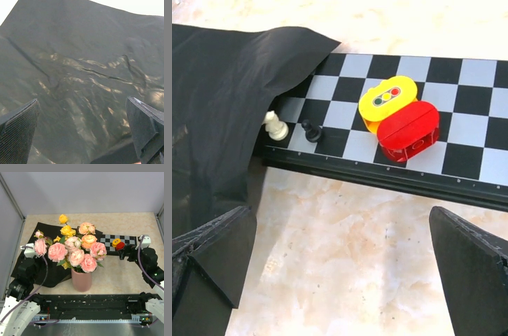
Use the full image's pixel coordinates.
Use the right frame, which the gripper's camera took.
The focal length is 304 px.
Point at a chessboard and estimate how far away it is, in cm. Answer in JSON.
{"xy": [470, 105], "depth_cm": 32.0}
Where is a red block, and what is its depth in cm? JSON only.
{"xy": [409, 130], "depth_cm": 29.4}
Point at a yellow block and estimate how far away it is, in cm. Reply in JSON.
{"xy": [388, 100], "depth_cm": 31.1}
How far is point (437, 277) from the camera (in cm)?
30.6
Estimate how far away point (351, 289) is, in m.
0.32
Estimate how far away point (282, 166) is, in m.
0.40
